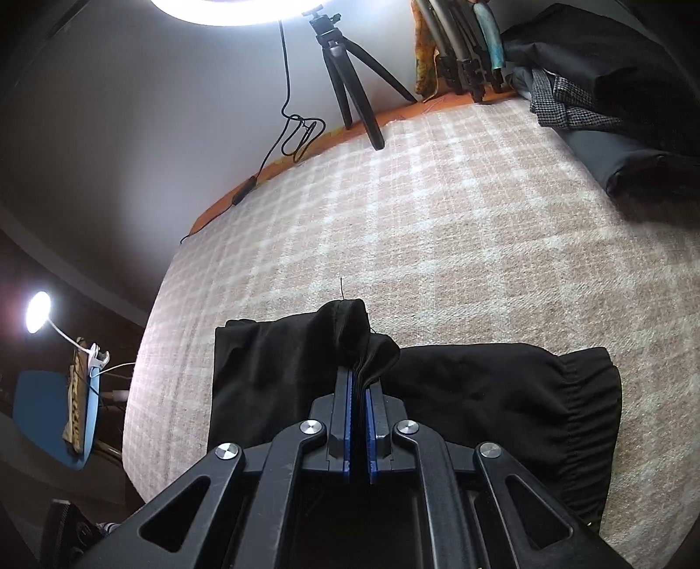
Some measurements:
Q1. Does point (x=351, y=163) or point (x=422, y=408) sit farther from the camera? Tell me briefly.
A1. The more distant is point (x=351, y=163).

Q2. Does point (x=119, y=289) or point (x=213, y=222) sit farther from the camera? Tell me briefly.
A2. The more distant is point (x=119, y=289).

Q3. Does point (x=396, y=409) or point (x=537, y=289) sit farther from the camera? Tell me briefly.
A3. The more distant is point (x=537, y=289).

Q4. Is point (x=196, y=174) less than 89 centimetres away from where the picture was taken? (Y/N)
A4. Y

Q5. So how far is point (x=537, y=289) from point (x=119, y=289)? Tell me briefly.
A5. Roughly 184.3 centimetres.

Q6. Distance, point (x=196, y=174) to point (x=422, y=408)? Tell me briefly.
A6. Roughly 60.8 centimetres in a straight line.

